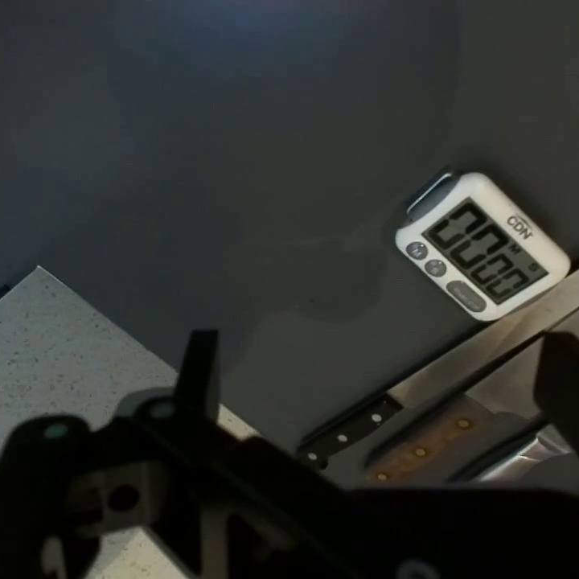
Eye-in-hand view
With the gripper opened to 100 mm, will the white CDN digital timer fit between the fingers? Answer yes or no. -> yes
